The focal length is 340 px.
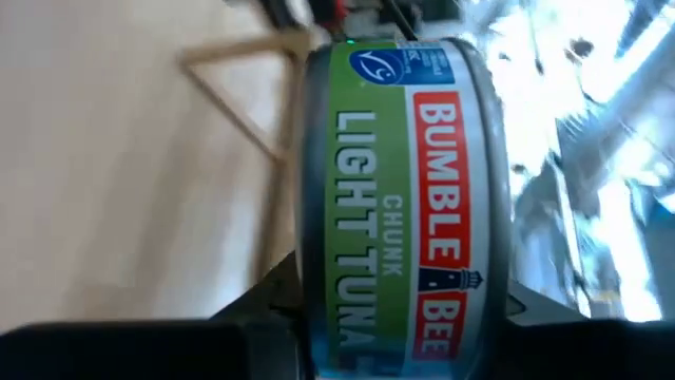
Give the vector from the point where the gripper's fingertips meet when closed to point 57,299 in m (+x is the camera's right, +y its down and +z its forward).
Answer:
(-0.220, 0.064, 0.147)

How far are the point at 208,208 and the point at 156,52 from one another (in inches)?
7.33

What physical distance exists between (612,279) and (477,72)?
3.932 meters

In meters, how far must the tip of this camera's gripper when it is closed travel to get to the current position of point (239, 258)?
0.429

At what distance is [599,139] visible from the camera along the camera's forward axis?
127.71 inches

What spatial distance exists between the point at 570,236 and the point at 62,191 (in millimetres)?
3961

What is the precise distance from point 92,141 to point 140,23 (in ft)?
0.442

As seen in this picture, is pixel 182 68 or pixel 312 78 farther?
pixel 182 68

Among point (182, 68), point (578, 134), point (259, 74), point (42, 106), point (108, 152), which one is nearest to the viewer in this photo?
point (42, 106)

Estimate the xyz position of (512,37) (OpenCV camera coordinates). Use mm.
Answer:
(1867, -1611, 3610)

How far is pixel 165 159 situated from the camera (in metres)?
0.365

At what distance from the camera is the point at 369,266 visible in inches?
2.26

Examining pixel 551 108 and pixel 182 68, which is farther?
pixel 551 108

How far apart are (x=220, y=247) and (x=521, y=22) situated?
13.703 feet

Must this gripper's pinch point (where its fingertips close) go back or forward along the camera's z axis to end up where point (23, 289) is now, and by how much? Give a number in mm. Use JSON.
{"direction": "forward", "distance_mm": 127}

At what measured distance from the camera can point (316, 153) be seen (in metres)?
0.059

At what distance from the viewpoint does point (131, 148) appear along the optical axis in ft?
1.062

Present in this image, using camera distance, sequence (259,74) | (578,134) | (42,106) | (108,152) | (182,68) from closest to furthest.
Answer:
1. (42,106)
2. (108,152)
3. (182,68)
4. (259,74)
5. (578,134)

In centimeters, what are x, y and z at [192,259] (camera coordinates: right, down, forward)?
(-16.9, 8.2, 40.3)

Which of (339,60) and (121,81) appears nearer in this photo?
(339,60)

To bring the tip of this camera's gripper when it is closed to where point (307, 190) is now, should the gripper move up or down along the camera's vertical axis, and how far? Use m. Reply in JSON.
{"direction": "up", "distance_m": 0.018}

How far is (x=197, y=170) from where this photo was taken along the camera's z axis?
1.361ft

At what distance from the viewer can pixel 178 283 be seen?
1.245 ft

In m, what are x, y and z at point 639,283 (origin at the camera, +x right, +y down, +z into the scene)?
(2.511, 0.776, 2.811)

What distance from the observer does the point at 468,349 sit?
0.063 metres

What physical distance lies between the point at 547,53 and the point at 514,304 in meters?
4.254

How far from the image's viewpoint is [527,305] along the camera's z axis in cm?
6.0
